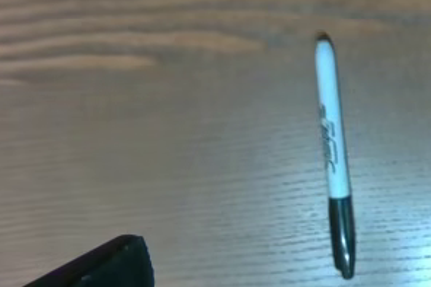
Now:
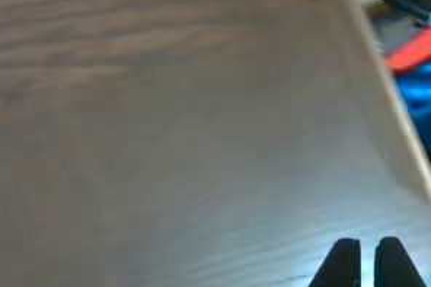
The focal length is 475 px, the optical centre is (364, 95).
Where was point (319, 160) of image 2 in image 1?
out of view
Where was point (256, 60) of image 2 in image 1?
out of view
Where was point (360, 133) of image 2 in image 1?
out of view
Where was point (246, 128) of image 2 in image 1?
out of view
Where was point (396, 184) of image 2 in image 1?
out of view
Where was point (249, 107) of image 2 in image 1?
out of view
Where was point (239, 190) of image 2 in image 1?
out of view
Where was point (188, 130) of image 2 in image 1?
out of view
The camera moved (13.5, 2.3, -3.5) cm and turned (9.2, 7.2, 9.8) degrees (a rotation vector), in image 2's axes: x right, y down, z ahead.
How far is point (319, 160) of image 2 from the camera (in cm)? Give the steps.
Match in image 1: out of view, so can't triangulate
Estimated depth ≈ 31.7 cm
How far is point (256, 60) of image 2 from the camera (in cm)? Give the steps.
Match in image 1: out of view, so can't triangulate
Estimated depth ≈ 31.3 cm
